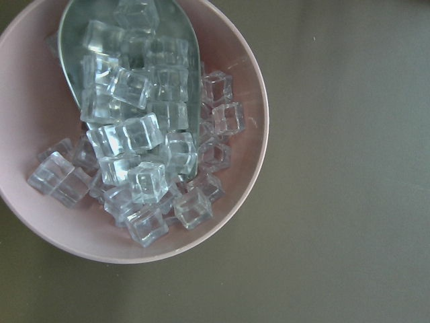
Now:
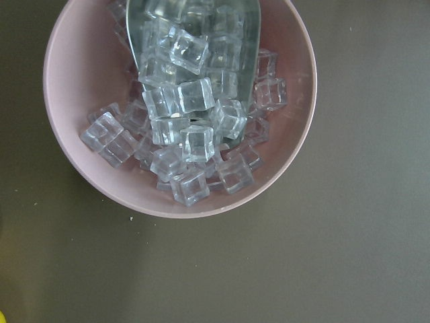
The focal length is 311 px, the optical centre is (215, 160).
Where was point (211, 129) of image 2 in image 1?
[162, 165]
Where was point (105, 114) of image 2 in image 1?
[53, 154]
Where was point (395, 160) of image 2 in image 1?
[369, 172]
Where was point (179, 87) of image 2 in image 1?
[123, 125]
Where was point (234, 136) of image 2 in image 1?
[188, 171]
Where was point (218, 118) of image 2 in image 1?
[168, 155]
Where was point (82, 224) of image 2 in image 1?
[48, 260]
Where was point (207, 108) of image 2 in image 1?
[152, 146]
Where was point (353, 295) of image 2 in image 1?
[333, 313]
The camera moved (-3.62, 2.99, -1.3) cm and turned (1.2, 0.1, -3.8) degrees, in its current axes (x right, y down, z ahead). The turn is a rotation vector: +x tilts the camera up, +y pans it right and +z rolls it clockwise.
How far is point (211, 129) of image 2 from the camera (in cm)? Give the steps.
Same point in image 1: (162, 165)
Lens distortion: small
With the camera's turn undone = (162, 165) rotated by (-1.2, -0.1, 3.8) degrees = (161, 168)
Parallax in x = 161 − 211 = -50 px
Pixels from centre = 161 − 215 = -54 px
Depth = (focal length × move right − pixels from centre × move ahead) / parallax = (311 × (-3.62) − (-54) × (-1.3)) / (-50) = (-1125.82 − 70.2) / (-50) = -1196.02 / (-50) = 23.9 cm
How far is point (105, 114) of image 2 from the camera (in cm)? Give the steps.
Same point in image 1: (53, 154)
Lens distortion: small
With the camera's turn undone = (53, 154) rotated by (-1.2, -0.1, 3.8) degrees = (53, 150)
Parallax in x = 53 − 105 = -52 px
Pixels from centre = 53 − 215 = -162 px
Depth = (focal length × move right − pixels from centre × move ahead) / parallax = (311 × (-3.62) − (-162) × (-1.3)) / (-52) = (-1125.82 − 210.6) / (-52) = -1336.42 / (-52) = 25.7 cm
